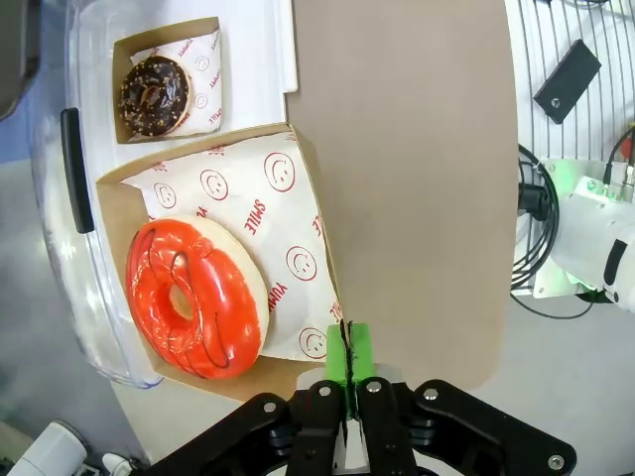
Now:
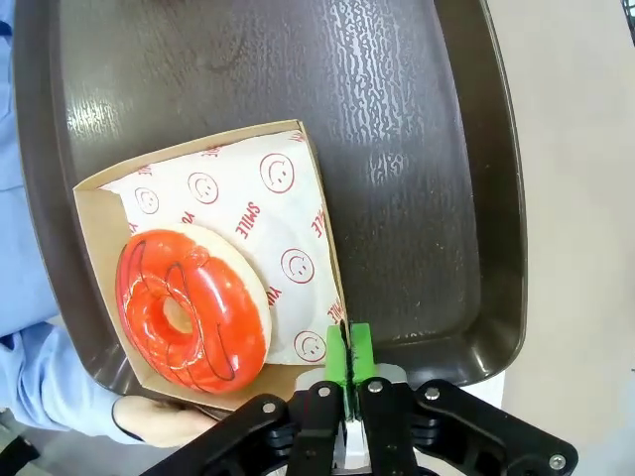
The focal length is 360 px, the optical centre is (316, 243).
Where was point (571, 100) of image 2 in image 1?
out of view
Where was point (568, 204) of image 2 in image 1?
[381, 56]
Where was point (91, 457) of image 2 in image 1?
[35, 398]
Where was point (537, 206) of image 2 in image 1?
[342, 56]
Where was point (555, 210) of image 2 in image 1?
[364, 61]
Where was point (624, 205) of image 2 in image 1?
[465, 64]
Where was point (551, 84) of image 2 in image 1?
out of view
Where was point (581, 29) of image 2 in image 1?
out of view
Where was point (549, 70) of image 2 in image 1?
out of view
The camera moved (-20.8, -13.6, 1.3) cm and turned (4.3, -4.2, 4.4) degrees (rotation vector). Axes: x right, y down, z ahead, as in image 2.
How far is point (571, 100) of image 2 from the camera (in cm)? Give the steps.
In image 1: out of view, so can't triangulate
Depth ≈ 31.3 cm
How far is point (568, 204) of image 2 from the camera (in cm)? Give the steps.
In image 1: (381, 56)
Lens distortion: too large to triangulate
Depth ≈ 34.2 cm
